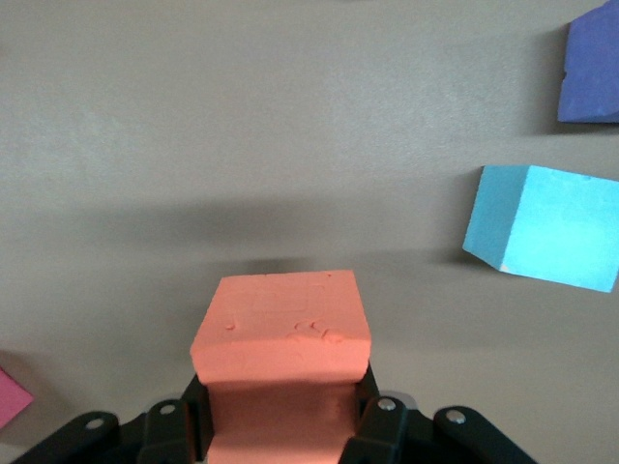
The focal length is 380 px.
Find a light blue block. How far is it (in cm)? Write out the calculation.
Pixel: (545, 222)
Opposite edges: (537, 277), (558, 170)
Size in pixels = √((558 - 537)² + (277 - 170)²) = 109 px
Actual size ≈ 5.7 cm
Distance = focal length × actual size / size in pixels = 380 × 5.7 / 109 = 19.9 cm
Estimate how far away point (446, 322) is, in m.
0.268
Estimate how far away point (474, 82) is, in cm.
23.9
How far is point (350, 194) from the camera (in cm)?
25.6
